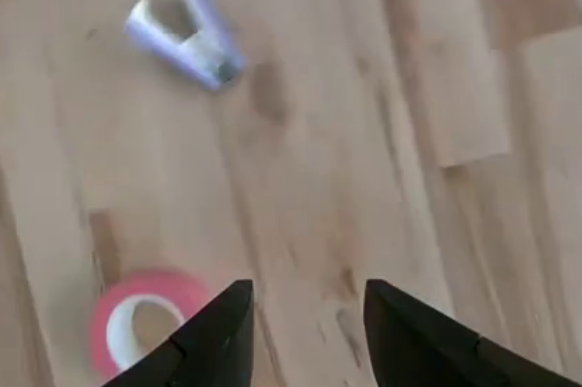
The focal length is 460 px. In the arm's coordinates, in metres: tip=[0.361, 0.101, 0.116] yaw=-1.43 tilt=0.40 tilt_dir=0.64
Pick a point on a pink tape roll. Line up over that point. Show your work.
Pink tape roll: at (168, 289)
Going straight down, the gripper lands at: (341, 252)
Gap right in the image ≈ -0.083 m
Gap up in the image ≈ -0.018 m
Image right, in the arm's axes = (cos(yaw), sin(yaw)) = (cos(-1.43), sin(-1.43)) = (0.140, -0.990)
Image up, in the arm's axes = (-sin(yaw), cos(yaw)) = (0.990, 0.140)
Move = gap right × image right + gap up × image up = -0.083 × (0.140, -0.990) + (-0.018) × (0.990, 0.140) = (-0.029, 0.080) m
New position = tip + move = (0.361, 0.101) + (-0.029, 0.080) = (0.332, 0.181) m
Distance to move = √((-0.029)² + 0.080²) = 0.085 m
Lined up before the move (within 0.02 m)? 0.085 ≥ 0.02, so no
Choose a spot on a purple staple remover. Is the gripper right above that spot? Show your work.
Purple staple remover: at (205, 56)
Going straight down, the gripper lands at: (341, 252)
Gap right in the image ≈ -0.065 m
Gap up in the image ≈ 0.095 m
Image right, in the arm's axes = (cos(yaw), sin(yaw)) = (cos(-1.43), sin(-1.43)) = (0.140, -0.990)
Image up, in the arm's axes = (-sin(yaw), cos(yaw)) = (0.990, 0.140)
Move = gap right × image right + gap up × image up = -0.065 × (0.140, -0.990) + 0.095 × (0.990, 0.140) = (0.085, 0.078) m
New position = tip + move = (0.361, 0.101) + (0.085, 0.078) = (0.446, 0.179) m
Distance to move = √(0.085² + 0.078²) = 0.115 m
Lined up (within 0.02 m)? 0.115 ≥ 0.02, so no
